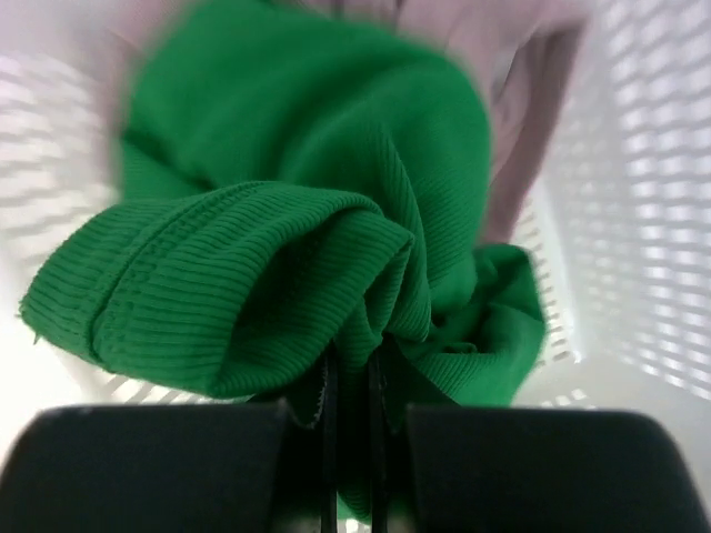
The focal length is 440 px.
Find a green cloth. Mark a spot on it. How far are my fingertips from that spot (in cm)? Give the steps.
Where the fingertips would meet: pixel (354, 328), depth ≈ 14.9 cm
Green cloth: pixel (304, 152), depth ≈ 13.3 cm
Forward = object depth − fingertip depth = 13.3 − 14.9 = -1.6 cm
Right of the fingertips ≈ -1.5 cm
Down from the fingertips ≈ -5.6 cm
Straight-line distance = √(forward² + right² + down²) = √((-1.6)² + (-1.5)² + (-5.6)²) = 6.0 cm
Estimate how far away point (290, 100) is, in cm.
14.0
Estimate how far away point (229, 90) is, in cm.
15.1
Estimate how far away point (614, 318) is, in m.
0.252
